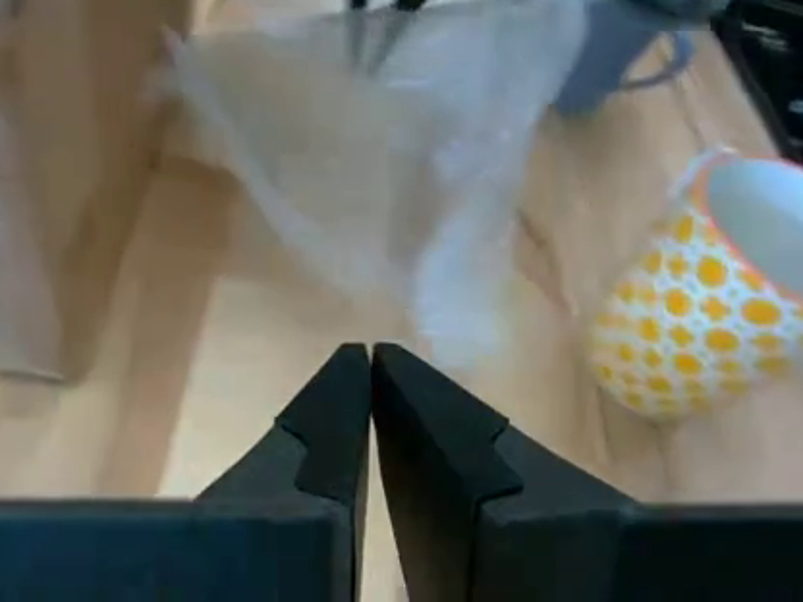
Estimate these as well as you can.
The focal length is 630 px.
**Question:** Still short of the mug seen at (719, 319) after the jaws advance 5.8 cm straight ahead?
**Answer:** yep

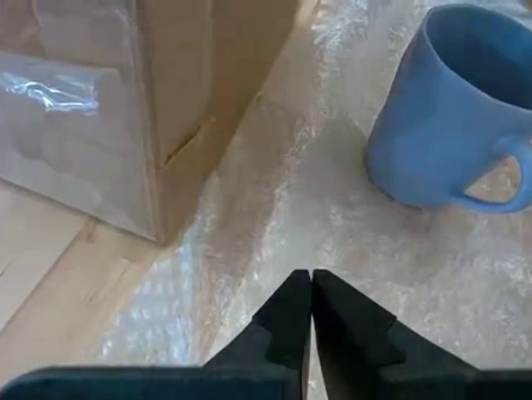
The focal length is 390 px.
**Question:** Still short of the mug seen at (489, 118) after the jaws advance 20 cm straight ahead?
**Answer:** nope

